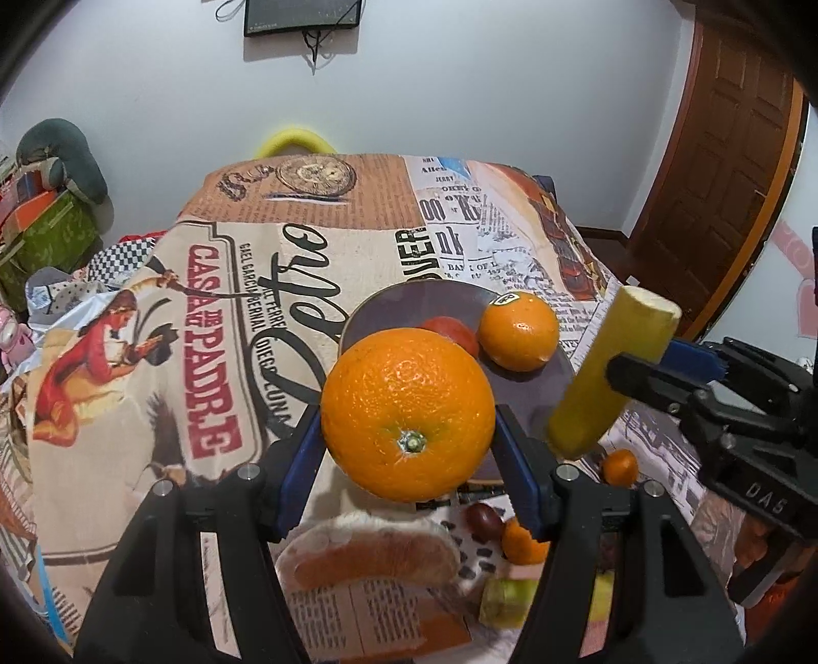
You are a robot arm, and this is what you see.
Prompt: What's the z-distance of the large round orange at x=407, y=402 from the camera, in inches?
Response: Roughly 3.5 in from the viewpoint.

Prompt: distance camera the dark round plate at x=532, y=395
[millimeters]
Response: Roughly 239 mm from the viewpoint.

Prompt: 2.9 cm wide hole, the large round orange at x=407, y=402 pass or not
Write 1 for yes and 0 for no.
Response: 0

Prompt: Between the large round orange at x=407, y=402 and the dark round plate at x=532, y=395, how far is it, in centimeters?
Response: I'd say 18.2 cm.

